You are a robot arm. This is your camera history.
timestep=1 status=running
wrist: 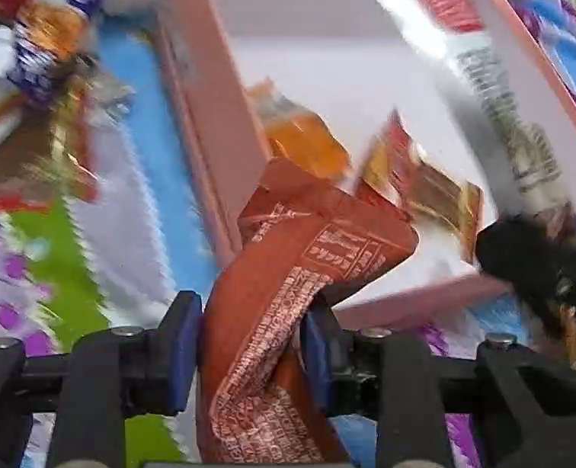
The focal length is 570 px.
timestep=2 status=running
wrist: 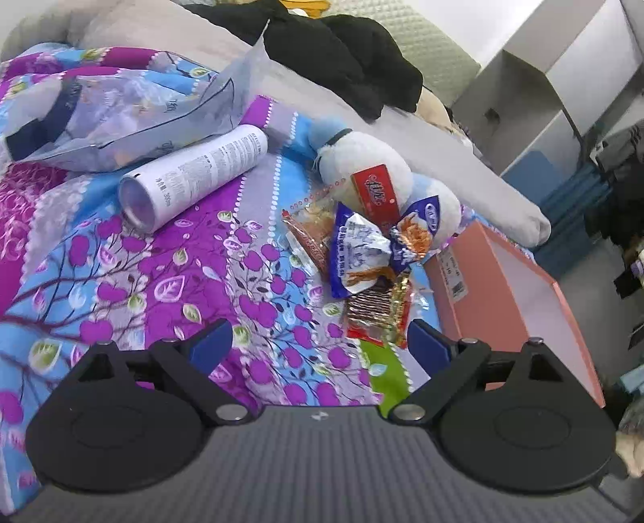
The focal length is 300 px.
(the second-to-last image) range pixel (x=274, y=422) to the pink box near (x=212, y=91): 30.1 centimeters
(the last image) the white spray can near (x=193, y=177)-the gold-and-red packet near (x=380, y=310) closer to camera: the white spray can
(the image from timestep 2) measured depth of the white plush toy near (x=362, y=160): 37.8 centimeters
